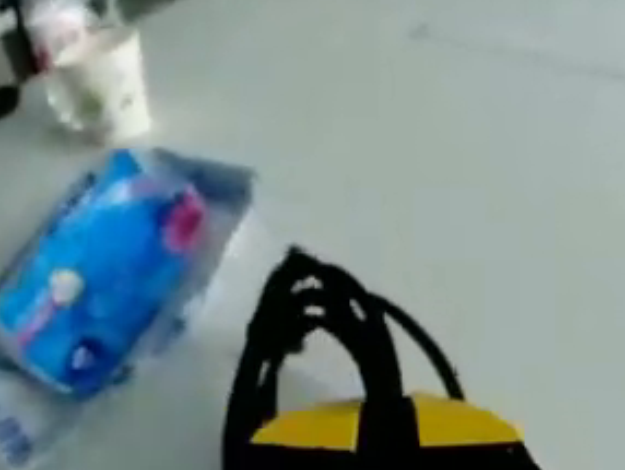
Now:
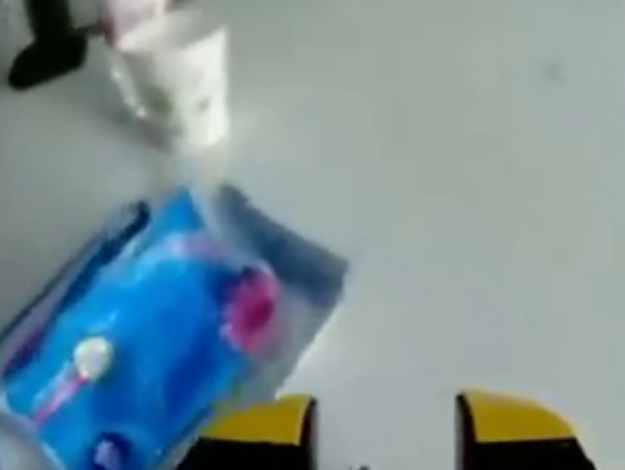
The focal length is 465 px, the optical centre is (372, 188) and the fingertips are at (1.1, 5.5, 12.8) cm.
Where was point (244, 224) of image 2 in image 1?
[172, 165]
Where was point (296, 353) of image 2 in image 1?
[222, 245]
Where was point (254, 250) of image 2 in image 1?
[182, 179]
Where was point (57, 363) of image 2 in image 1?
[35, 290]
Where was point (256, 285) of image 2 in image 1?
[186, 204]
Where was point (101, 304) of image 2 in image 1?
[68, 244]
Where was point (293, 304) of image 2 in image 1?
[217, 214]
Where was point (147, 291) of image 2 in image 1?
[102, 227]
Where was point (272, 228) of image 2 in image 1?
[193, 163]
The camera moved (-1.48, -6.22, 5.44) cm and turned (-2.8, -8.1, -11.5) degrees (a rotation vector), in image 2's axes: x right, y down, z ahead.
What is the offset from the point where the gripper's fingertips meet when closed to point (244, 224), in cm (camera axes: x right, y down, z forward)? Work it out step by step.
Match in image 1: (172, 165)
Lens distortion: noticeable, but triangulation still works here
Corrected for the turn = (172, 165) rotated by (2.8, 8.1, 11.5) degrees = (255, 112)
Parallax in y = 112 - 224 = -112 px
Pixels from centre = 112 - 188 = -76 px
Depth = (focal length × move down - pixels from centre × move ahead) / parallax = (465 × (-6.22) - (-76) × 5.44) / (-112) = (-2892.3 - (-413.44)) / (-112) = -2478.86 / (-112) = 22.1 cm
Right of the camera = (x - centre x) × depth / focal length = (244 - 372) × 22.1 / 465 = -6.1 cm
Down from the camera = (y - centre y) × depth / focal length = (224 - 188) × 22.1 / 465 = 1.7 cm
From the fingertips = (right, down, depth) - fingertips = (-6.1, 1.7, 22.1) - (1.1, 5.5, 12.8) = (-7.2, -3.8, 9.3) cm
Between the fingers? no
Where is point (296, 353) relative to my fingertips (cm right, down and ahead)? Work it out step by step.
Match in image 1: (222, 245)
Lens distortion: small
Corrected for the turn = (222, 245) rotated by (2.8, 8.1, 11.5) degrees = (286, 197)
Parallax in y = 197 - 353 = -156 px
Pixels from centre = 197 - 188 = 9 px
Depth = (focal length × move down - pixels from centre × move ahead) / parallax = (465 × (-6.22) - 9 × 5.44) / (-156) = (-2892.3 - 48.96) / (-156) = -2941.26 / (-156) = 18.9 cm
Right of the camera ≈ -3.3 cm
Down from the camera ≈ 7.0 cm
From the fingertips = (right, down, depth) - fingertips = (-3.3, 7.0, 18.9) - (1.1, 5.5, 12.8) = (-4.4, 1.5, 6.1) cm
Between the fingers? no
